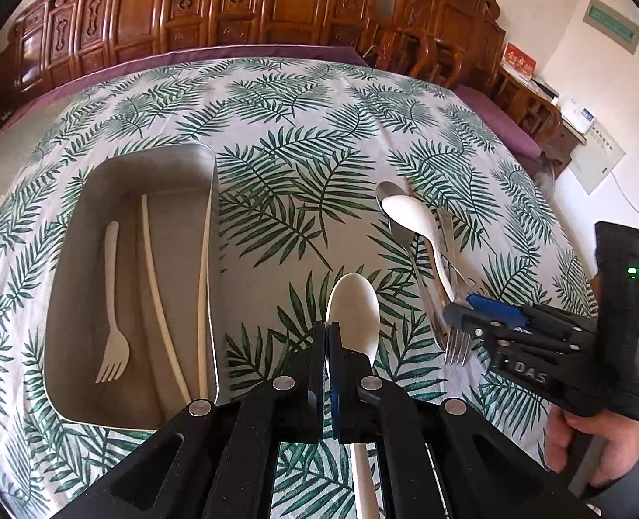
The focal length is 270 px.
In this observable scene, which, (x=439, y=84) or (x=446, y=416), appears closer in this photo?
(x=446, y=416)

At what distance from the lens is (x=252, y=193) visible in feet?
0.809

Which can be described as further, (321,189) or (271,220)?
(321,189)

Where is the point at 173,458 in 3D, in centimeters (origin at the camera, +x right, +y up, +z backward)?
(-3.8, -5.1, -4.7)

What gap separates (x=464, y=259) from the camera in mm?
254

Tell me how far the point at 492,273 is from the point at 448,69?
2.485 ft

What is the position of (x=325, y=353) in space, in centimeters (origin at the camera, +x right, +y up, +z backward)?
(0.2, -3.7, -10.1)

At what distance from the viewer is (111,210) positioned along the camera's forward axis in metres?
0.194

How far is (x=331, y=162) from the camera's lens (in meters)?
0.284

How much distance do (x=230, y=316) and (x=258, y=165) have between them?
160 millimetres

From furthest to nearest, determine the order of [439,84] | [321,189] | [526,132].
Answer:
[526,132] → [439,84] → [321,189]

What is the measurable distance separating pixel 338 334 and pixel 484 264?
0.746 feet

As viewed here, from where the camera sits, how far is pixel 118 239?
19.1 centimetres

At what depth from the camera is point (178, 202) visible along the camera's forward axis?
221mm

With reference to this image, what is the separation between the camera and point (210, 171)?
0.216 metres

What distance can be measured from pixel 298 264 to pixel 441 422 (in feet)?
0.555

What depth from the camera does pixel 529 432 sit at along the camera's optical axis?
0.161m

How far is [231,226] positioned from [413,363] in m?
0.187

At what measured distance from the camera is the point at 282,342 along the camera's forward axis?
0.595 feet

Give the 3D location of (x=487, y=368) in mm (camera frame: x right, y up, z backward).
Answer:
(151, -98, -194)

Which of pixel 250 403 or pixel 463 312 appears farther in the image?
pixel 463 312

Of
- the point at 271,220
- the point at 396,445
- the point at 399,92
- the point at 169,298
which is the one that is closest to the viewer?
the point at 396,445

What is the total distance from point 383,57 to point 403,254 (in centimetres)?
92.6
